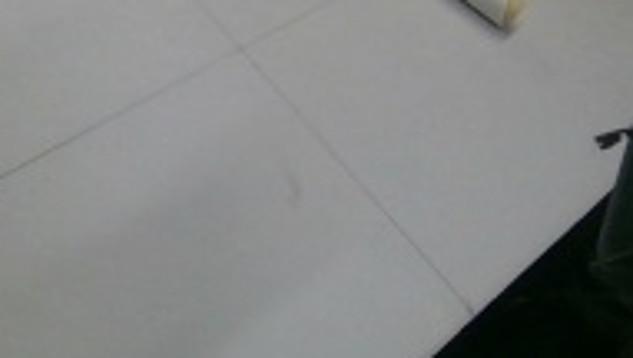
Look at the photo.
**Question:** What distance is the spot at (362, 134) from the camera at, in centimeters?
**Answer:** 23.4 centimeters

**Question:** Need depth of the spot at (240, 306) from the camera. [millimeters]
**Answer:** 191 millimeters

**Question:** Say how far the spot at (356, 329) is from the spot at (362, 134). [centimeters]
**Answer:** 6.5 centimeters

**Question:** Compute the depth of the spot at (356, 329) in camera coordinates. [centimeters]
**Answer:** 20.0 centimeters

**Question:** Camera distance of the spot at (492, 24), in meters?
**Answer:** 0.279 meters

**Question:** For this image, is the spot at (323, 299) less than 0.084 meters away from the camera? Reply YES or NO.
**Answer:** NO

